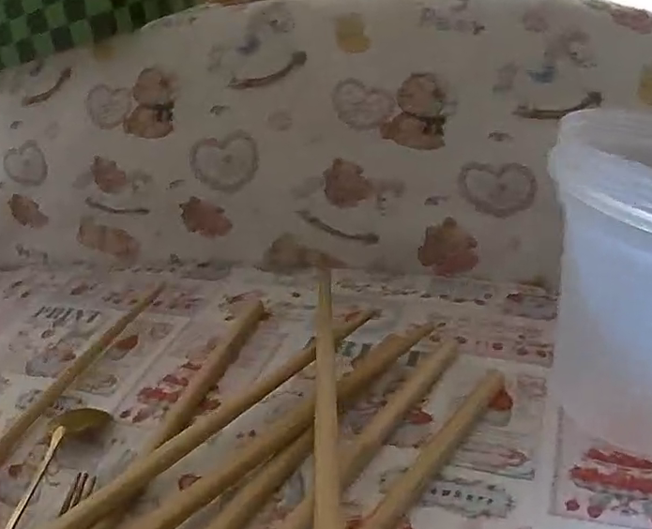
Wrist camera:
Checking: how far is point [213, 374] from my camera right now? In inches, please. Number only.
9.4
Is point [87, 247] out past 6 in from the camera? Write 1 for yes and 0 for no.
1
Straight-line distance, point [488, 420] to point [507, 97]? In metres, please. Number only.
0.140
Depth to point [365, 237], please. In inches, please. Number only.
11.7
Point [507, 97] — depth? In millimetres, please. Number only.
241
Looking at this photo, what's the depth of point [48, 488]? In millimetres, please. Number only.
190
